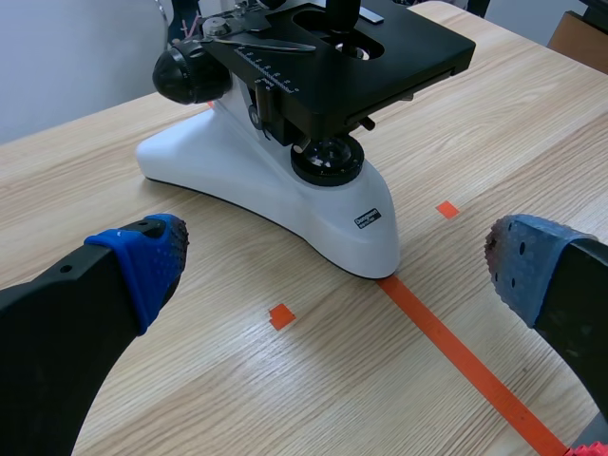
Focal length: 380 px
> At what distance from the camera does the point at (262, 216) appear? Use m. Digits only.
0.377
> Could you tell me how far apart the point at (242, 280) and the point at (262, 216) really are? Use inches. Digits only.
2.8
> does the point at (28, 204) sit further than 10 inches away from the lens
Yes.
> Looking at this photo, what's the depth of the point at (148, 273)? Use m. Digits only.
0.095
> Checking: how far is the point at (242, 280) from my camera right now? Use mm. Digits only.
347
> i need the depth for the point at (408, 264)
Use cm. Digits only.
36.1
